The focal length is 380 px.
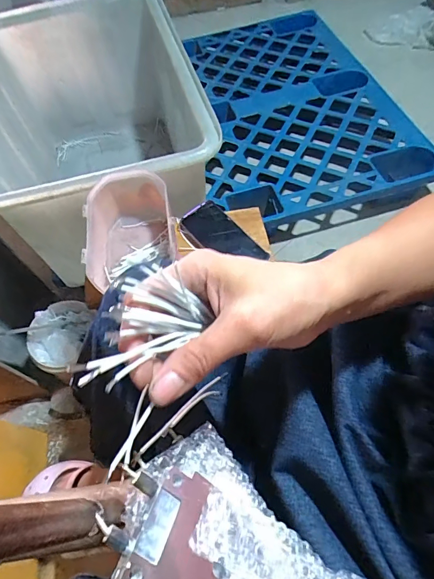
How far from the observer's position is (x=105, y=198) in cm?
64.2

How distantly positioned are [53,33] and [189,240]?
2.385 feet

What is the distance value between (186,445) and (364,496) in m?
0.165

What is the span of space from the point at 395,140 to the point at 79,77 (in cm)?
97.0

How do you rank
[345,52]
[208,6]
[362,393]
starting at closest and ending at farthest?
[362,393], [345,52], [208,6]

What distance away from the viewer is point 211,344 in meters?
0.207

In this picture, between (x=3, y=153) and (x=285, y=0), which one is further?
(x=285, y=0)

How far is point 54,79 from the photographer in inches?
41.23

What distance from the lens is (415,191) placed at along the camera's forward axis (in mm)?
1148

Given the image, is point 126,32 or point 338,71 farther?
point 338,71

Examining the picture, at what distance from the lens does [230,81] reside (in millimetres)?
1307

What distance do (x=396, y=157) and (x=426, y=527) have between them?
109.9cm

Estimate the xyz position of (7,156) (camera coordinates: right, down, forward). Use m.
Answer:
(-0.460, -0.292, 0.802)

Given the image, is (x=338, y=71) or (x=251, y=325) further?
(x=338, y=71)

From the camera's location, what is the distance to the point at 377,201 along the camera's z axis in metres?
1.167

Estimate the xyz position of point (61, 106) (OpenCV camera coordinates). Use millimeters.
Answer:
(-481, -566, 1126)

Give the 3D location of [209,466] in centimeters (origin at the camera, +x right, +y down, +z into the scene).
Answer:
(-0.5, 11.1, 24.6)

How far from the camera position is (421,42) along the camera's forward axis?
5.028 ft

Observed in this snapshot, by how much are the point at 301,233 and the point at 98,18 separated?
2.669 ft

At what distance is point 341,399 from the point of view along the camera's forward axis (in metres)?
0.336

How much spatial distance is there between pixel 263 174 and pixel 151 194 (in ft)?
1.859

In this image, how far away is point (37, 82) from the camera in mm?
1042

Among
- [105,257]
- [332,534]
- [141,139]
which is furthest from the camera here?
[141,139]
